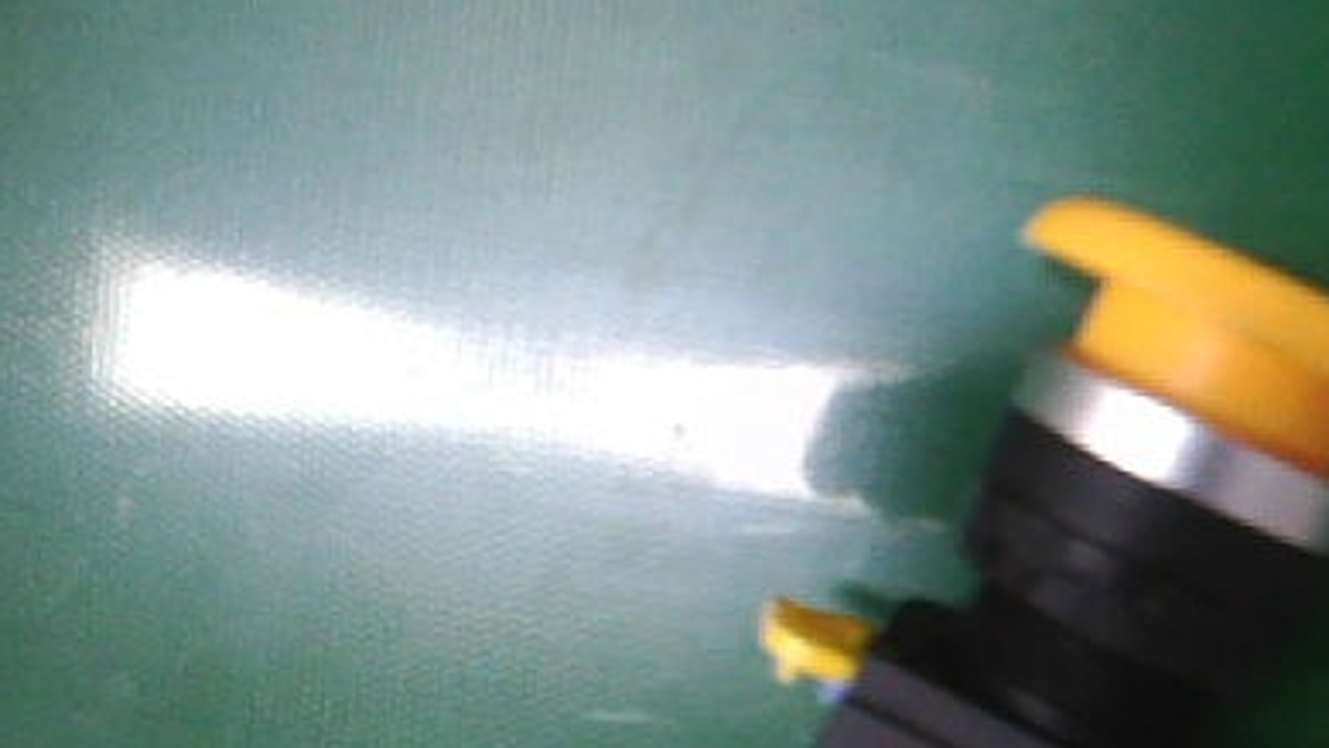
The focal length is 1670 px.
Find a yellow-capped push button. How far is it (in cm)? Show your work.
Location: (1190, 322)
Edge pixels: (1209, 420), (1282, 270)
Apparent size = √((1282 − 1209)² + (420 − 270)²) = 167 px
Actual size ≈ 1.2 cm
Depth = focal length × actual size ÷ apparent size = 1670 × 1.2 ÷ 167 = 12.0 cm
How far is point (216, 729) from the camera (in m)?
0.159
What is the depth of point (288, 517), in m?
0.157
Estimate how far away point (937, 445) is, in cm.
15.3
